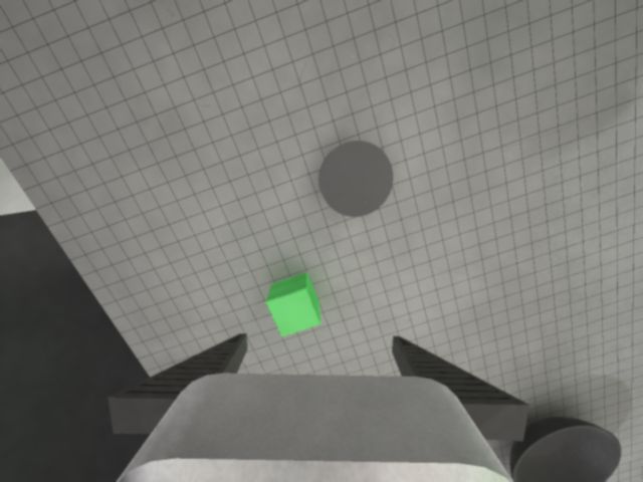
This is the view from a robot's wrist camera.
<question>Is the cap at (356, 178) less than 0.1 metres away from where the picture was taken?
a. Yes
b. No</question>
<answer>b.</answer>
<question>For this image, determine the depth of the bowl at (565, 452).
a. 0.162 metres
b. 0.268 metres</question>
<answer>b.</answer>
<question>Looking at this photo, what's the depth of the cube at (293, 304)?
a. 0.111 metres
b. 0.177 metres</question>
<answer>b.</answer>
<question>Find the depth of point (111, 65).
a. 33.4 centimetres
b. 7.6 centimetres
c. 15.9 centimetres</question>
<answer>c.</answer>
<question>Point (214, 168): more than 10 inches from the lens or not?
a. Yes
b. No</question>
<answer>b.</answer>
